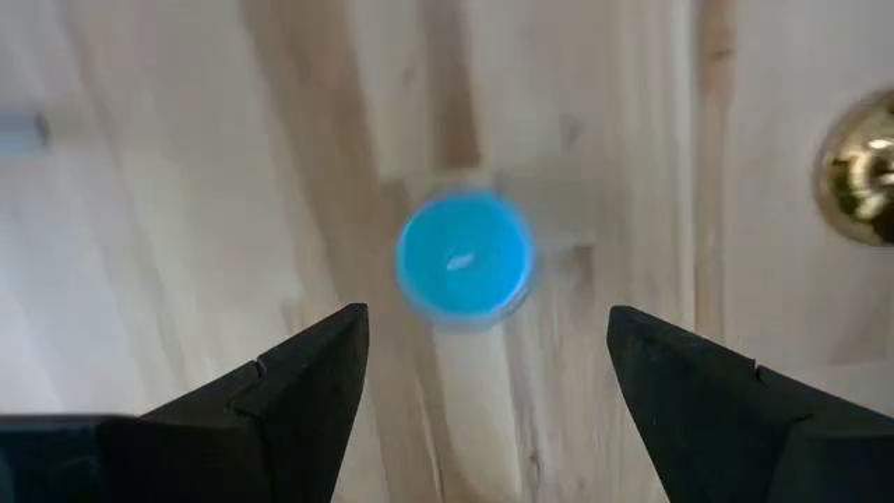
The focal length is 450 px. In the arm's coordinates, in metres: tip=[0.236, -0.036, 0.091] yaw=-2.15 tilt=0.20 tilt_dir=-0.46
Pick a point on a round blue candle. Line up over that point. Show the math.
Round blue candle: at (464, 261)
Where the gripper would land: (481, 281)
Offset right in the image ≈ -0.007 m
Offset up in the image ≈ 0.007 m
Image right, in the arm's axes = (cos(yaw), sin(yaw)) = (cos(-2.15), sin(-2.15)) = (-0.547, -0.837)
Image up, in the arm's axes = (-sin(yaw), cos(yaw)) = (0.837, -0.547)
Move = offset right × image right + offset up × image up = -0.007 × (-0.547, -0.837) + 0.007 × (0.837, -0.547) = (0.010, 0.002) m
New position = tip + move = (0.236, -0.036) + (0.010, 0.002) = (0.246, -0.034) m
Distance to move = √(0.010² + 0.002²) = 0.010 m
Already lined up (within 0.02 m)? 0.010 < 0.02, so yes
